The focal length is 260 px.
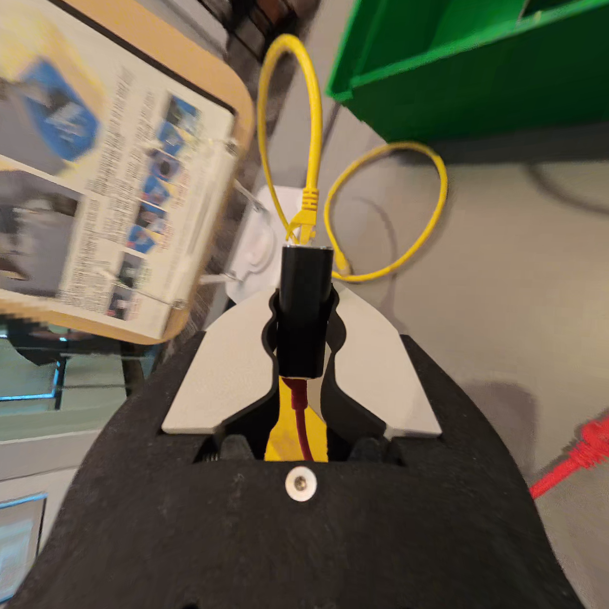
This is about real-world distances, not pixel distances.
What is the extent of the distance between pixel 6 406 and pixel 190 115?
4.438 m

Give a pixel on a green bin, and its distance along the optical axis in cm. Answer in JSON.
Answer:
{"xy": [461, 66], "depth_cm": 16.5}

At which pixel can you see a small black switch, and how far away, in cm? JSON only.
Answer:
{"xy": [304, 313], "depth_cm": 11.1}

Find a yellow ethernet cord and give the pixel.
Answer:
(311, 204)

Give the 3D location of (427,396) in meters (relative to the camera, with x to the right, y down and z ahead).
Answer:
(0.034, 0.026, 0.071)

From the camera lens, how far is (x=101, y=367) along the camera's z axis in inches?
155.83

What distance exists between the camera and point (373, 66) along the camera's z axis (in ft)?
0.842

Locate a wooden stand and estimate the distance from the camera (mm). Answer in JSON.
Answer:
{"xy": [244, 121], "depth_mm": 292}

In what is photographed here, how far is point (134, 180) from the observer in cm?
27.8

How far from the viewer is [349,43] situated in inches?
9.32

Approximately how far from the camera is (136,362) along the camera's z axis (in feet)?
12.541

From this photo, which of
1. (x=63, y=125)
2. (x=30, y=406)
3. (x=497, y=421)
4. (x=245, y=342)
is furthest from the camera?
(x=30, y=406)

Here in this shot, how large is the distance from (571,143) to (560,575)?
26.8cm

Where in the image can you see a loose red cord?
(576, 458)

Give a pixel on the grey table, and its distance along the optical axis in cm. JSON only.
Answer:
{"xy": [494, 280], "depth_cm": 20.8}

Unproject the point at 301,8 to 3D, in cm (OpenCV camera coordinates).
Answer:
(-2.1, -230.0, 198.7)

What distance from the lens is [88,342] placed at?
3.724 metres

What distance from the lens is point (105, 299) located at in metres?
0.305

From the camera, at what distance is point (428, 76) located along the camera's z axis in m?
0.182

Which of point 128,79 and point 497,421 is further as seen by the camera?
point 128,79

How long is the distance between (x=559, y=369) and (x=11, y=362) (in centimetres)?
538.3

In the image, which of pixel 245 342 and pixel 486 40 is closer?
pixel 245 342

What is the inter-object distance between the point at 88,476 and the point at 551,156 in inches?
12.28
